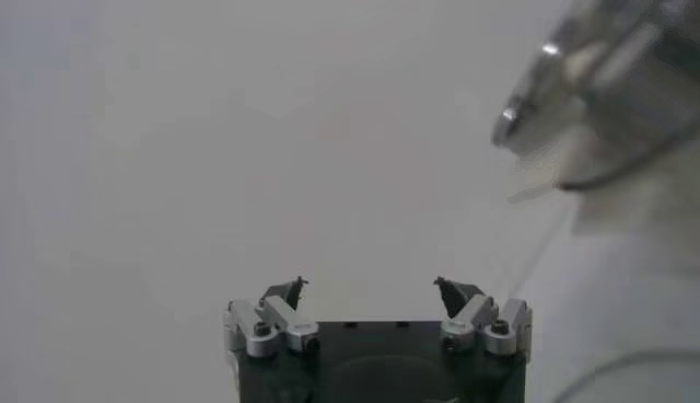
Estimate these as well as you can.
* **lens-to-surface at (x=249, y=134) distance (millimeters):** 680
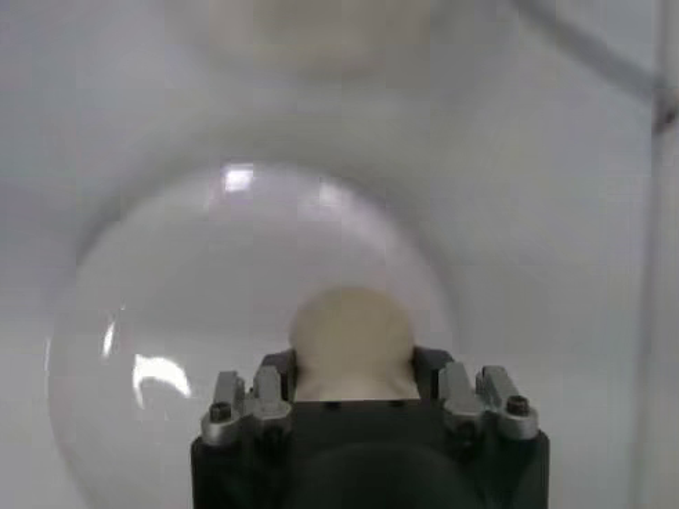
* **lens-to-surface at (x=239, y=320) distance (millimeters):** 373
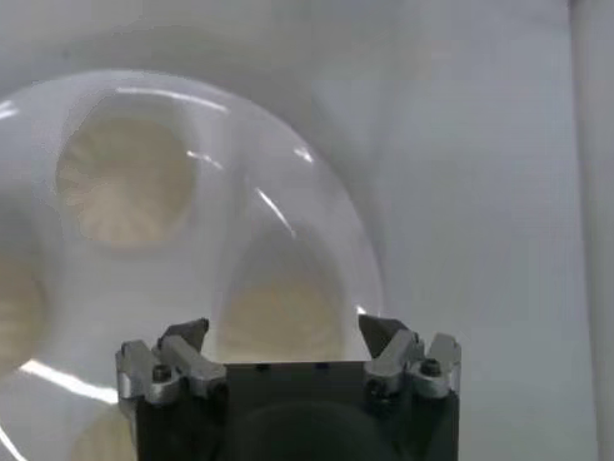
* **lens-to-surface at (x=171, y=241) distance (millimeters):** 271
